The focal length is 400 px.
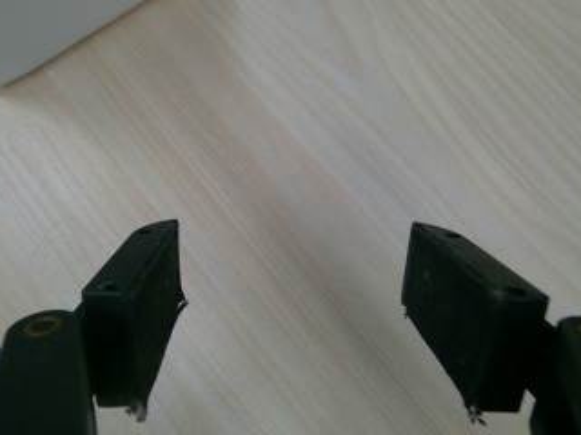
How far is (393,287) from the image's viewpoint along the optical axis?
216 mm

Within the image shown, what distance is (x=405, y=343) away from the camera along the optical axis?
0.215 metres

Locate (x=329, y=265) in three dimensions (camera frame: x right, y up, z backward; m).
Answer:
(0.020, -0.026, -0.213)

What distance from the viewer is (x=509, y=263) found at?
0.223 meters

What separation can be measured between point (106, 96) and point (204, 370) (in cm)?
15.6

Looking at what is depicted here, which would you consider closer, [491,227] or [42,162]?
[42,162]

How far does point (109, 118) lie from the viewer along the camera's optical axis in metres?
0.205

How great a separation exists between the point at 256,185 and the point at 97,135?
90 mm

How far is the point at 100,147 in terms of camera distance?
203mm

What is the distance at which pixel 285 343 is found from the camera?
20.7cm

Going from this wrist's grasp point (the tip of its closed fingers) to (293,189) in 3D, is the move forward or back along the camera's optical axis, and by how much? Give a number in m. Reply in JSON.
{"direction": "forward", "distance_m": 0.101}

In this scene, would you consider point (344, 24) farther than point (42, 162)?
Yes

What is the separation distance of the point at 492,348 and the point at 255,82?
0.592 ft

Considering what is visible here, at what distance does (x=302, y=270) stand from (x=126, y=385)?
0.146m

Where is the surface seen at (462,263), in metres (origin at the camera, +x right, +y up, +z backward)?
(0.034, -0.009, -0.083)

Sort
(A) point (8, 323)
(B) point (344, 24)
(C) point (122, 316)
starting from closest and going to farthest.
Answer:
(C) point (122, 316)
(A) point (8, 323)
(B) point (344, 24)

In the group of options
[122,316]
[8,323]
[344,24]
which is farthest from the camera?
[344,24]

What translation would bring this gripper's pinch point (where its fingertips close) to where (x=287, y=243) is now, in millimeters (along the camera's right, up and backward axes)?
(0, -8, -98)

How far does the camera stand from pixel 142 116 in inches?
8.15

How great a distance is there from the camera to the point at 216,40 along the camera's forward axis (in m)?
0.214

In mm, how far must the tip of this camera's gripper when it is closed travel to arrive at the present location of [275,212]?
99

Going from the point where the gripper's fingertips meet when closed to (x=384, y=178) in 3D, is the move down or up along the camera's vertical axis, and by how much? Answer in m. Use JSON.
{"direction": "up", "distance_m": 0.028}

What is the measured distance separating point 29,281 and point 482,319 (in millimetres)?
208

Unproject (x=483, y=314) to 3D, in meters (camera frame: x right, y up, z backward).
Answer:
(0.035, -0.018, -0.075)

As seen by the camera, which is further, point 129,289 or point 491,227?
point 491,227

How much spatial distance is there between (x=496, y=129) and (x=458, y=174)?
0.111 ft

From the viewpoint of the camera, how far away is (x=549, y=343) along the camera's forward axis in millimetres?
73
